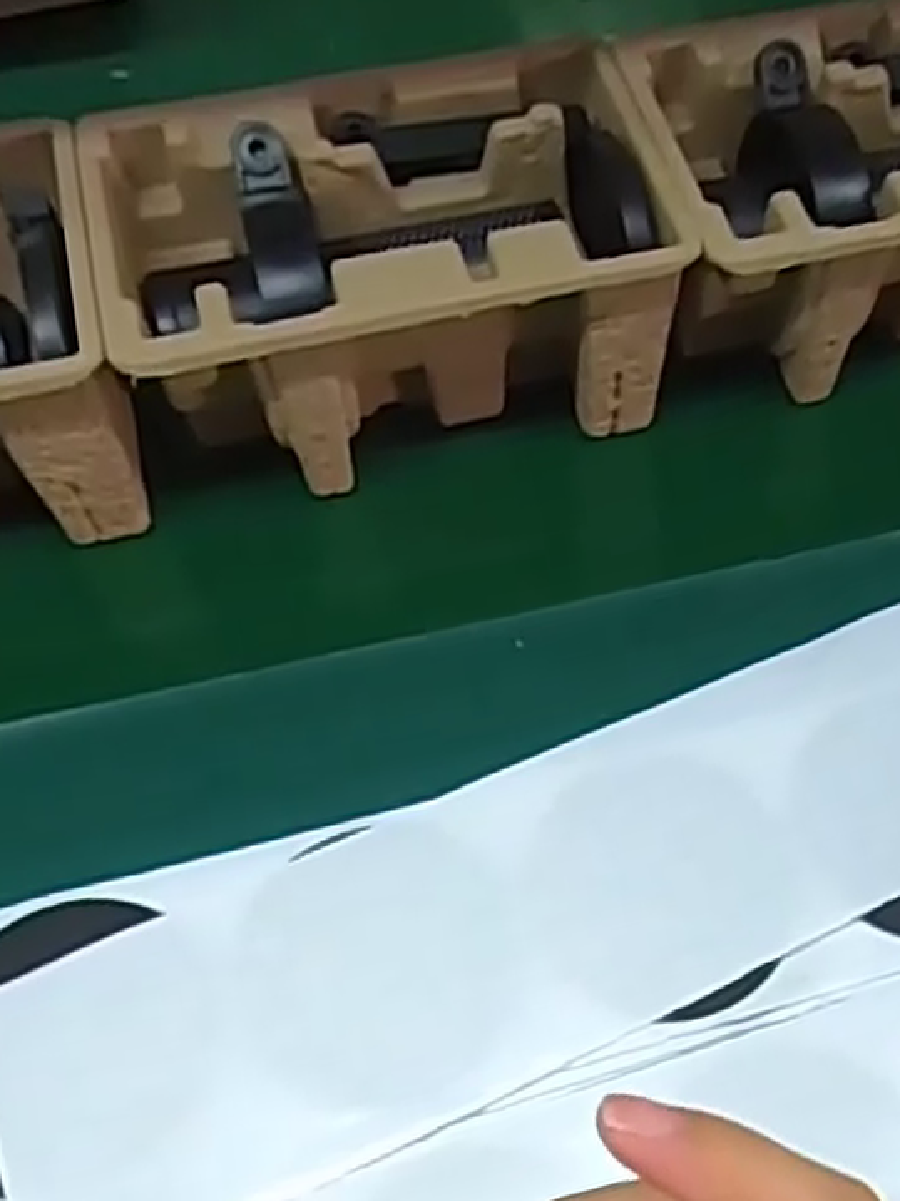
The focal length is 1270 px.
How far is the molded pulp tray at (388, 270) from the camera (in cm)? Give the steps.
Edges: (104, 345), (699, 246)
Actual span ≈ 25.9 cm
Span in the image = √((699 - 104)² + (345 - 246)²) = 603 px
Distance = focal length · actual span / span in the image = 1270 · 25.9 / 603 = 54.5 cm
